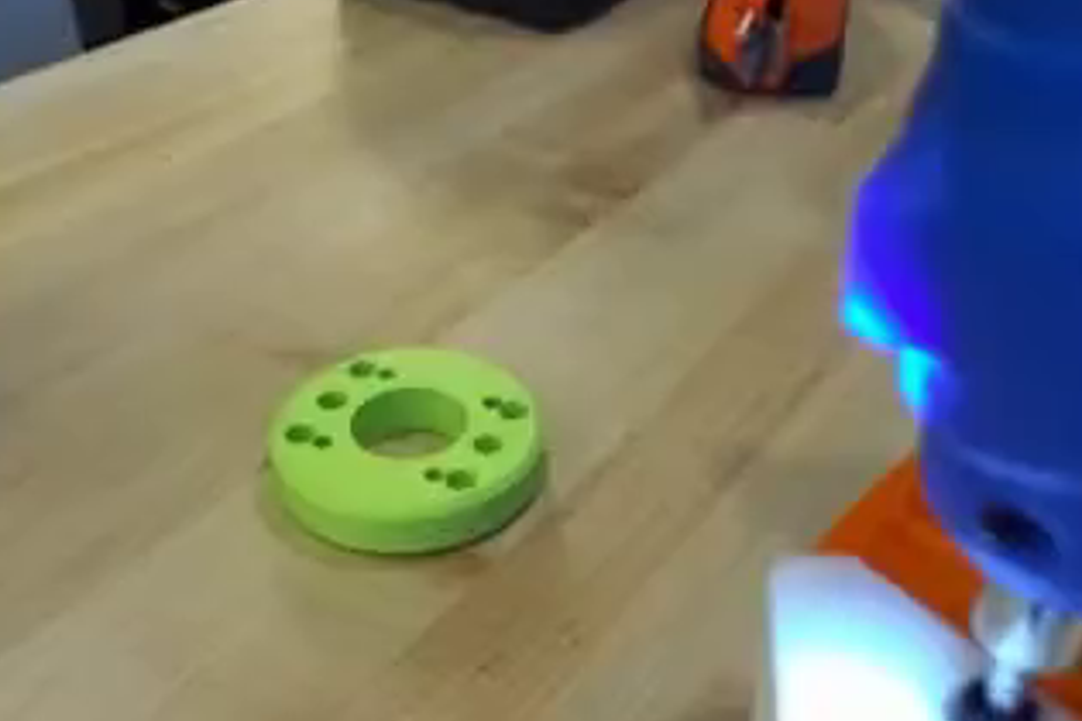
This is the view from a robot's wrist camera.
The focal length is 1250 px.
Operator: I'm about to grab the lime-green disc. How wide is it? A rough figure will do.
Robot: 0.09 metres
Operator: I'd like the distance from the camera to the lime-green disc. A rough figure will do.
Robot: 0.43 metres
